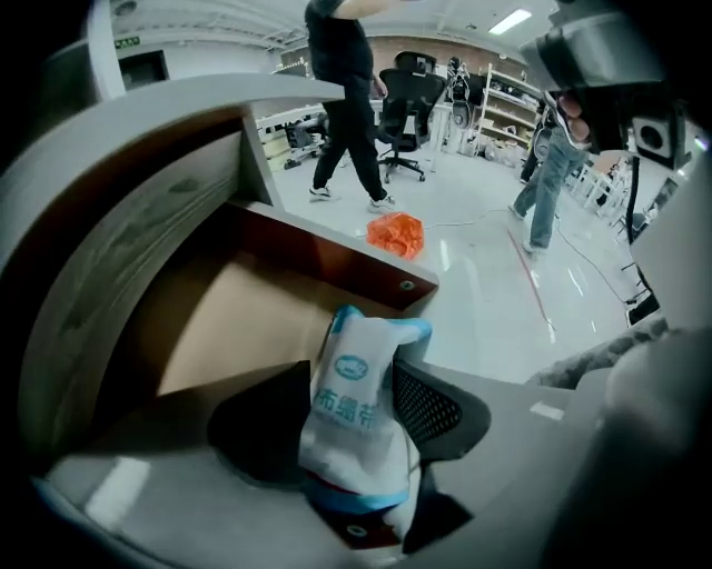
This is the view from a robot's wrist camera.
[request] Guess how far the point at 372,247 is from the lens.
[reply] Roughly 12.9cm.
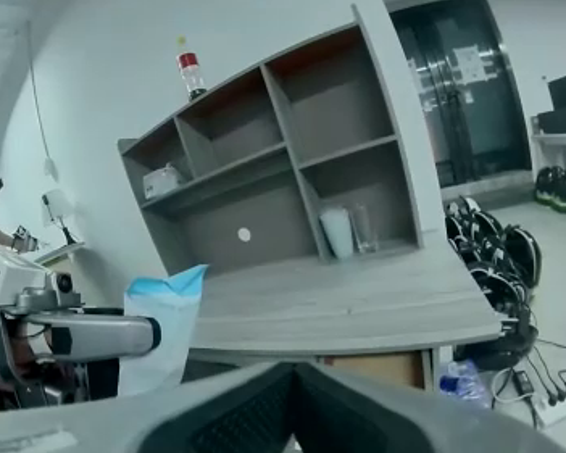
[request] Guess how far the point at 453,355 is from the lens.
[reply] Roughly 72.5cm.
